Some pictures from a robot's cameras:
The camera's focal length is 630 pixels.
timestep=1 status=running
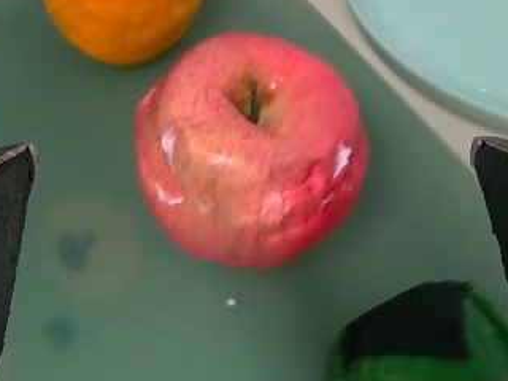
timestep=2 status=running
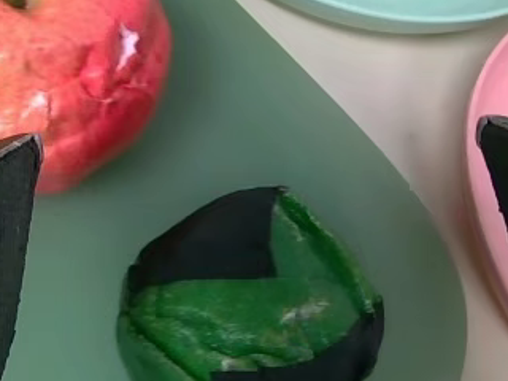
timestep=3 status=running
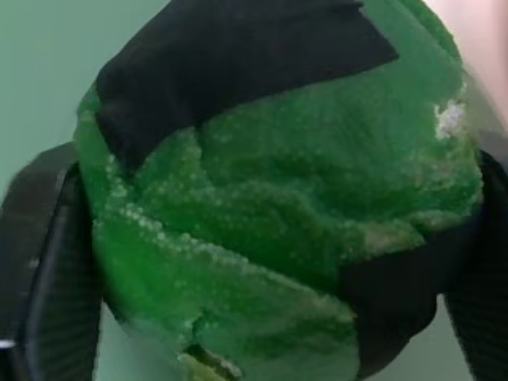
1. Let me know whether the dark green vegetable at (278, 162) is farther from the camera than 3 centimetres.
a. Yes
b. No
a. Yes
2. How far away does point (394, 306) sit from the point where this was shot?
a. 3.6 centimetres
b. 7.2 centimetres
b. 7.2 centimetres
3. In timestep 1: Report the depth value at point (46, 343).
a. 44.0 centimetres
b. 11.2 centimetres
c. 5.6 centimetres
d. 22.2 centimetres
d. 22.2 centimetres
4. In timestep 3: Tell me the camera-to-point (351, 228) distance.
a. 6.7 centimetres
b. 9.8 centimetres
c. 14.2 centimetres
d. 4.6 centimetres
a. 6.7 centimetres
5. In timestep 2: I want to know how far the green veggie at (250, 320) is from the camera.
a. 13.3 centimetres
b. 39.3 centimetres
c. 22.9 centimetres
a. 13.3 centimetres
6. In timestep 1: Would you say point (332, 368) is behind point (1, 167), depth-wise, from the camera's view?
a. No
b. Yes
b. Yes
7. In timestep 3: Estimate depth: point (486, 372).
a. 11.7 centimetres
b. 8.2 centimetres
b. 8.2 centimetres
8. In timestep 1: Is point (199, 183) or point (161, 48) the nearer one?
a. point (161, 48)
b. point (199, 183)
b. point (199, 183)
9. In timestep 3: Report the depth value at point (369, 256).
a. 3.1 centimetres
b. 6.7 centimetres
b. 6.7 centimetres
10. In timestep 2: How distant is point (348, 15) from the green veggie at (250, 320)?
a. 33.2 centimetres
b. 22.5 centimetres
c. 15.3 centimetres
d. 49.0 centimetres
c. 15.3 centimetres
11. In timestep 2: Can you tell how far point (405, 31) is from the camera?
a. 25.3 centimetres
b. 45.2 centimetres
a. 25.3 centimetres
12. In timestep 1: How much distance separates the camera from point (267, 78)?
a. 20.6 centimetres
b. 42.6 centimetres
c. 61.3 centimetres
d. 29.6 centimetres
a. 20.6 centimetres
